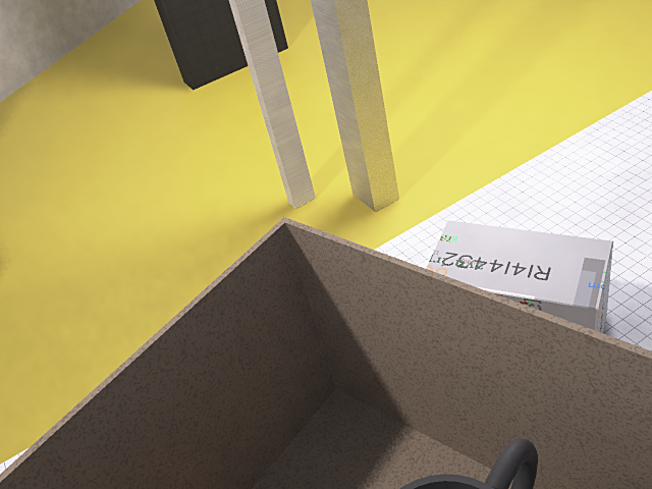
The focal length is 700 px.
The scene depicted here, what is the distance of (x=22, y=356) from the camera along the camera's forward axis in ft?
6.030

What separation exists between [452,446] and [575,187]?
30.8 centimetres

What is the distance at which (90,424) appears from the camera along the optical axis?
1.179 feet

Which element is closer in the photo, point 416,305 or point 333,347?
point 416,305

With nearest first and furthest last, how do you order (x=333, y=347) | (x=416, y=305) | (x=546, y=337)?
(x=546, y=337)
(x=416, y=305)
(x=333, y=347)

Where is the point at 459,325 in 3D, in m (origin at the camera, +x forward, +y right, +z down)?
(0.383, 0.074, 0.044)

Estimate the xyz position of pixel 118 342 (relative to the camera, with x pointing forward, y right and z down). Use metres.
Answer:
(1.804, -0.523, 0.249)

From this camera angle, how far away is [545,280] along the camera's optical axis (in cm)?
48.0

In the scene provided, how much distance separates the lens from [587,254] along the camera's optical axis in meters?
0.491

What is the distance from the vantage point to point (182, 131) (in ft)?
8.400

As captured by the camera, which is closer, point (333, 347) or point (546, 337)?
point (546, 337)

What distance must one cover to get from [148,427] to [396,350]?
0.509 ft

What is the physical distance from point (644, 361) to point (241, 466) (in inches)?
10.80

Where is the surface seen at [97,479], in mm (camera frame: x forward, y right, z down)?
(374, -119, 123)

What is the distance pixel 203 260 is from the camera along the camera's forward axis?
198.6 centimetres

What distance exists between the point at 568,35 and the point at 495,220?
217.5cm

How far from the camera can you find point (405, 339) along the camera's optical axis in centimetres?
42.8

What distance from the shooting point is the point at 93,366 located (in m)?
1.760

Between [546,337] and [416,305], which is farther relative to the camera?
[416,305]

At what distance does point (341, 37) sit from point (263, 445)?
52.16 inches

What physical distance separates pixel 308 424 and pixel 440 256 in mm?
158

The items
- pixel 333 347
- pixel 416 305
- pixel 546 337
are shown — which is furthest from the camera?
pixel 333 347

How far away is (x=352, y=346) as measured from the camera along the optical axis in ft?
1.567
